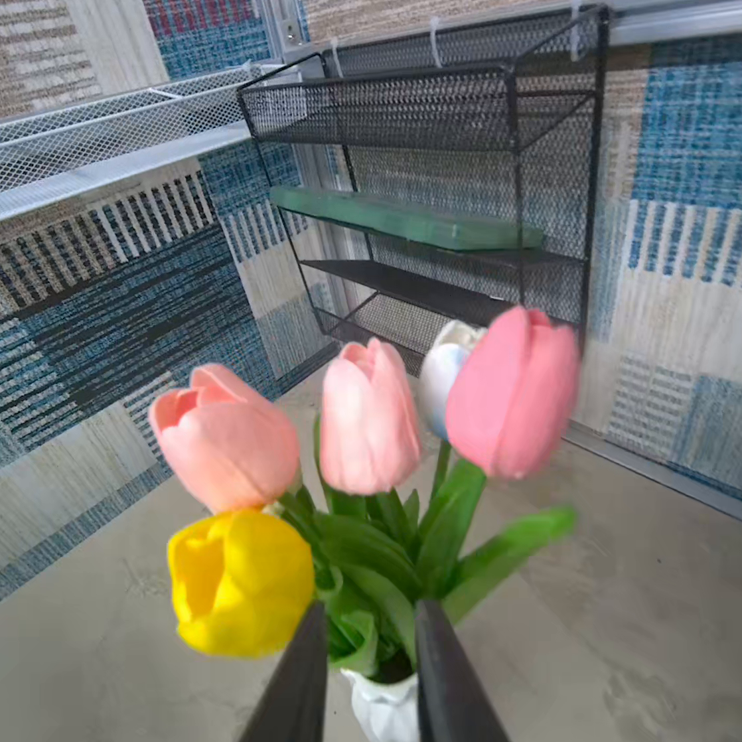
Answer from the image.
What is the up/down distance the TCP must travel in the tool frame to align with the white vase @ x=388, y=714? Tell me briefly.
0.147 metres down.
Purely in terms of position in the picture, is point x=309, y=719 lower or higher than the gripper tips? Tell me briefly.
Point x=309, y=719 is lower in the picture.
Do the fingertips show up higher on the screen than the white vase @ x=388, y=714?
Yes.
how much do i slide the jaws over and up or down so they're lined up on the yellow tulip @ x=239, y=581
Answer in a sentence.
I'd say 0.030 metres left and 0.006 metres up.
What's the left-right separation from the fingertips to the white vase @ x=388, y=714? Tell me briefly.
Roughly 0.006 metres right for the white vase @ x=388, y=714.
